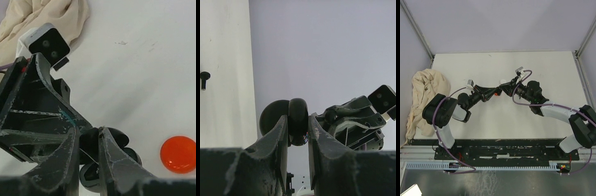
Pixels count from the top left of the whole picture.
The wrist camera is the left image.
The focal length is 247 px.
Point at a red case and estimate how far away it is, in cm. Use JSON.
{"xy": [180, 154], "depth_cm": 30.4}
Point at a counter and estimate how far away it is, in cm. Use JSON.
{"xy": [175, 46], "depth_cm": 43.6}
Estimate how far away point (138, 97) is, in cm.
40.4
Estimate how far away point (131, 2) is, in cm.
56.9
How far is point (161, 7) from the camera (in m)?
0.515
